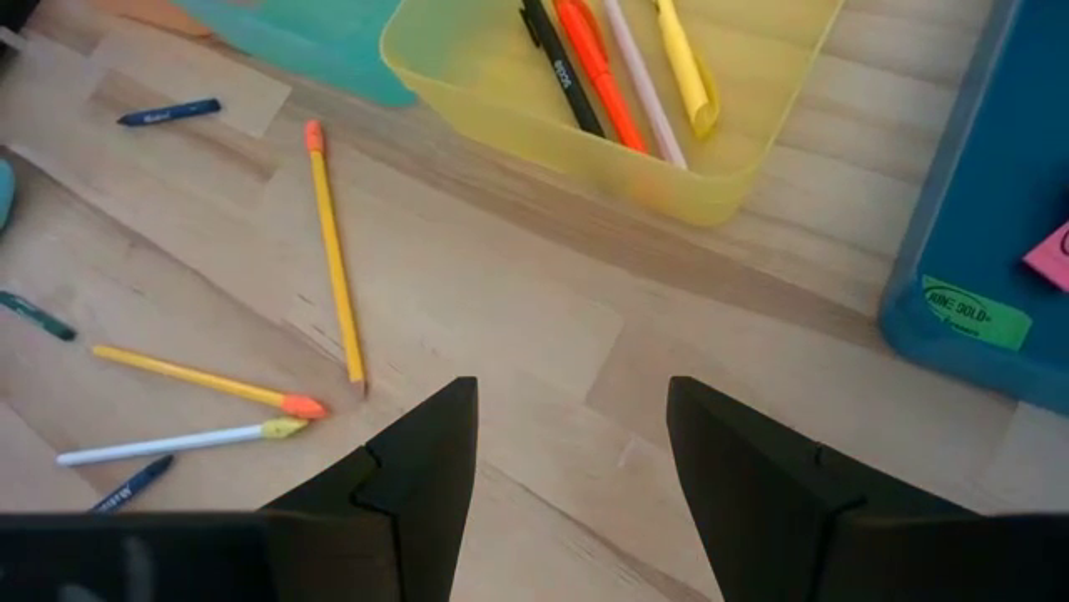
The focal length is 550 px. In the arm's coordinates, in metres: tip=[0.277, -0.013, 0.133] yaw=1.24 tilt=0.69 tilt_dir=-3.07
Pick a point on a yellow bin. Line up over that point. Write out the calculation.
Yellow bin: at (622, 153)
Where the gripper would land: (653, 427)
Error right in the picture ≈ 0.000 m
Error up in the picture ≈ 0.102 m
Picture right, in the arm's axes = (cos(yaw), sin(yaw)) = (cos(1.24), sin(1.24)) = (0.325, 0.946)
Picture up, in the arm's axes = (-sin(yaw), cos(yaw)) = (-0.946, 0.325)
Move = error right × picture right + error up × picture up = 0.000 × (0.325, 0.946) + 0.102 × (-0.946, 0.325) = (-0.096, 0.033) m
Goal = tip + move = (0.277, -0.013) + (-0.096, 0.033) = (0.181, 0.020) m
Distance to move = √((-0.096)² + 0.033²) = 0.102 m
Already lined up (within 0.02 m)? 0.102 ≥ 0.02, so no
